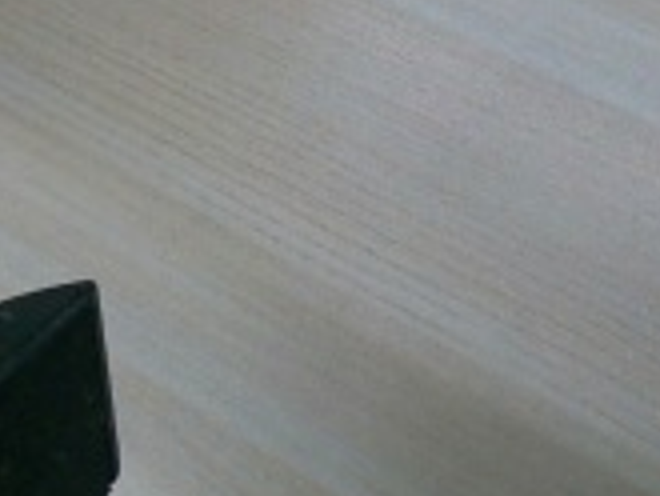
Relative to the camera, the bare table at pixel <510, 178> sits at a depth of 5.8 inches.
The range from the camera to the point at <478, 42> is 6.1 inches.
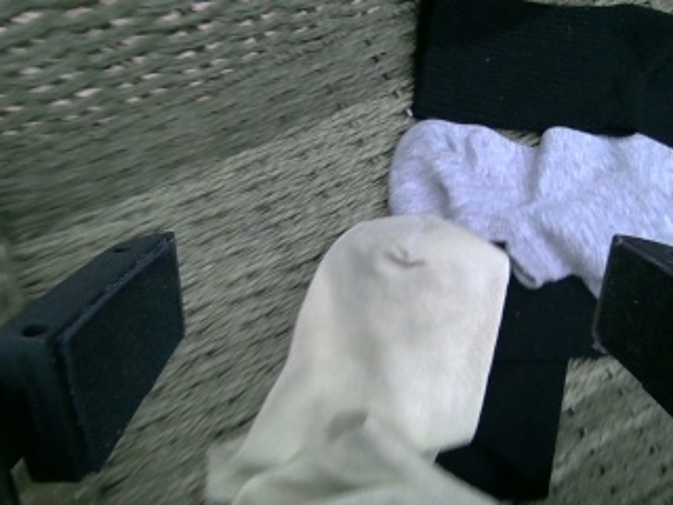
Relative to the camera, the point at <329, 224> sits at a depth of 8.1 inches.
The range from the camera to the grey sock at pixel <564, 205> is 7.4 inches.
